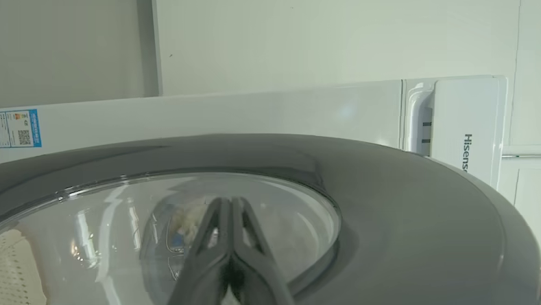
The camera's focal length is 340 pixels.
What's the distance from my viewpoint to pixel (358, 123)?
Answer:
19.0 inches
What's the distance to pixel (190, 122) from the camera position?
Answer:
18.9 inches
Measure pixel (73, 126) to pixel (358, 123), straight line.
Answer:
17.3 inches
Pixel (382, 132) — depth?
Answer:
19.0 inches
